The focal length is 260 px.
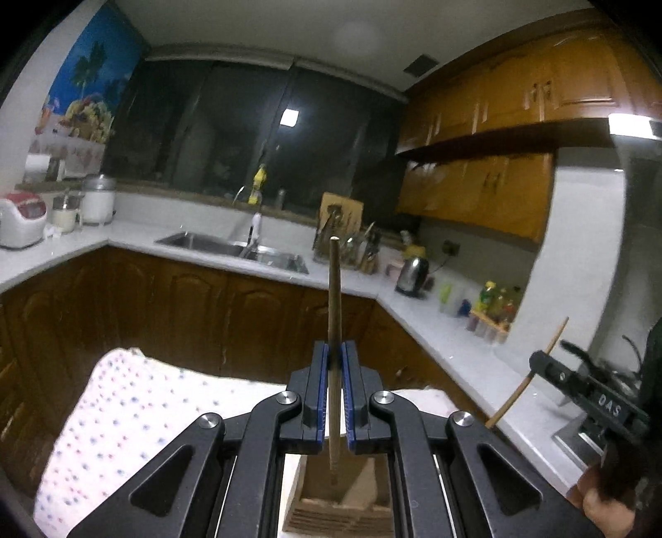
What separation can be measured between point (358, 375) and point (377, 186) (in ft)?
6.301

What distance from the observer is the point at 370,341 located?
4.133 feet

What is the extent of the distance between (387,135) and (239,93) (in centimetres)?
120.3

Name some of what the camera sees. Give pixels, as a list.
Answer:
- chopstick (333,298)
- brown wooden slotted holder (337,511)

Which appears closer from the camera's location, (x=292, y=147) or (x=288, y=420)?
(x=288, y=420)

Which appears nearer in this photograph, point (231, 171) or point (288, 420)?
point (288, 420)

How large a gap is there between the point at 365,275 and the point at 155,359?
1383mm

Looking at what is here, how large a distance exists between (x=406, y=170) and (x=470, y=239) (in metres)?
0.738

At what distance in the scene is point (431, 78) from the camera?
47.99 inches

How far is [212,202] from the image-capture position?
1457 mm

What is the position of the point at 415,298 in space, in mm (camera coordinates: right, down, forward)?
(447, 83, 1366)

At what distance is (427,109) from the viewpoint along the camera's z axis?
1.321 metres

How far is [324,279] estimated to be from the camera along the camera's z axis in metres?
1.232

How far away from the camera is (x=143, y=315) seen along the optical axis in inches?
40.03

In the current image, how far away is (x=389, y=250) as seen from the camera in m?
1.835

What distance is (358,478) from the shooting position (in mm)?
228

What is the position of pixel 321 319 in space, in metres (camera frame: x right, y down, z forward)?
(-0.066, 0.181, 1.255)
